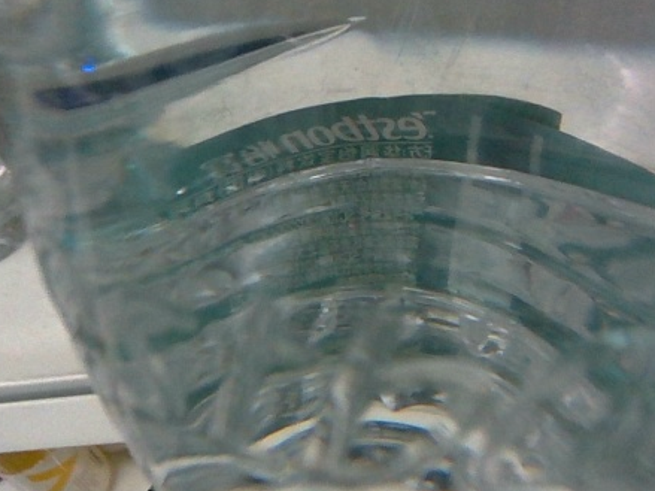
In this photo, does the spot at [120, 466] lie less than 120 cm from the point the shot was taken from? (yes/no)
Yes
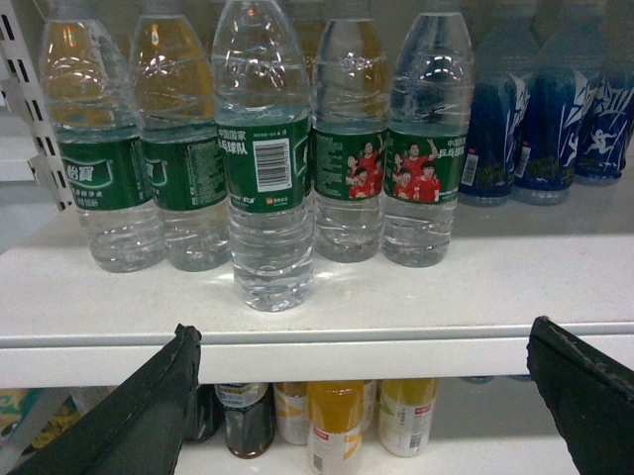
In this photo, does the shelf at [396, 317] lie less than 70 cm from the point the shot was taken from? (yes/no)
Yes
